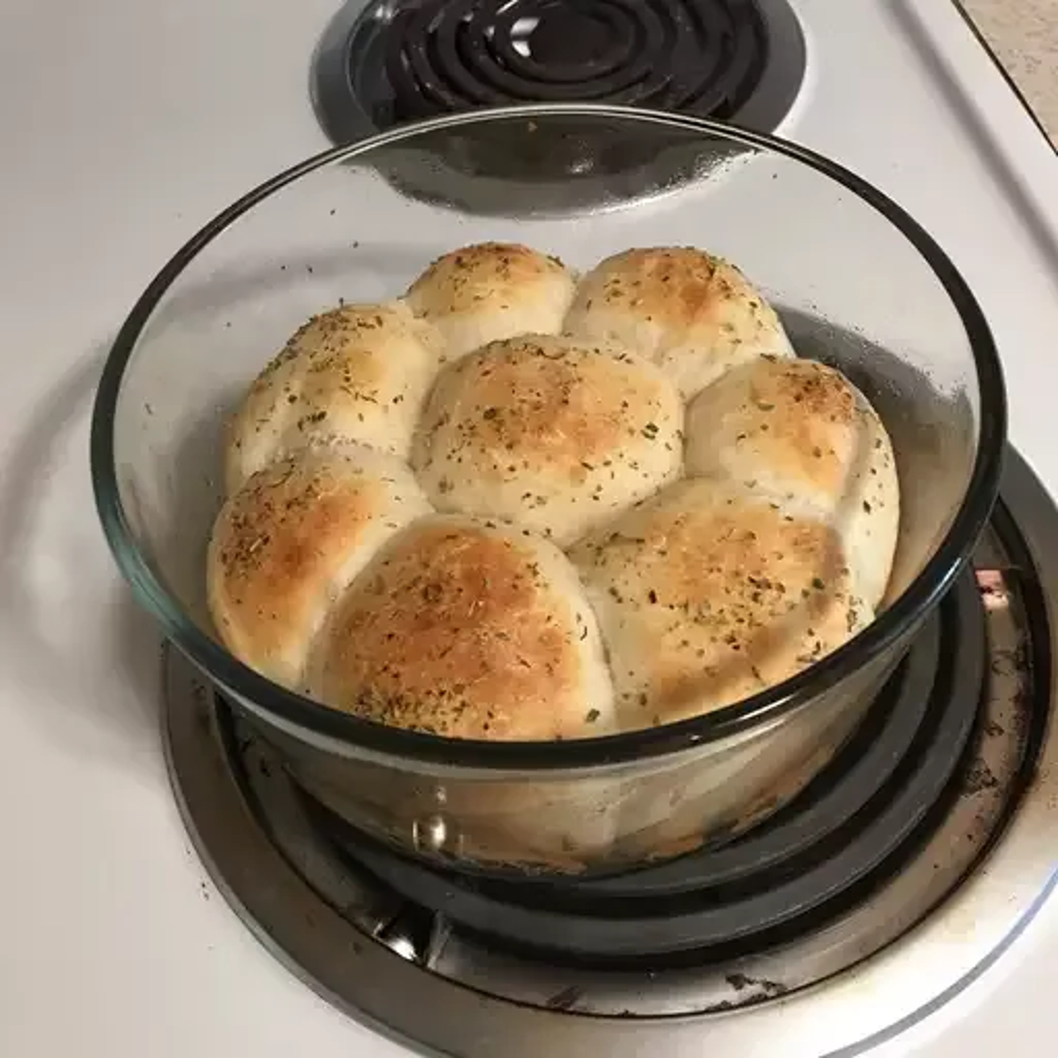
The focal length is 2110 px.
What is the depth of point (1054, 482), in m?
0.588
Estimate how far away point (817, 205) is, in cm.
63.2
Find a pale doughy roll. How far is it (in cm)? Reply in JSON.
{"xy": [804, 453], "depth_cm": 54.1}
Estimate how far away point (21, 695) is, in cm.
57.4
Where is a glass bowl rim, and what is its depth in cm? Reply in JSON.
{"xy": [567, 749], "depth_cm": 45.0}
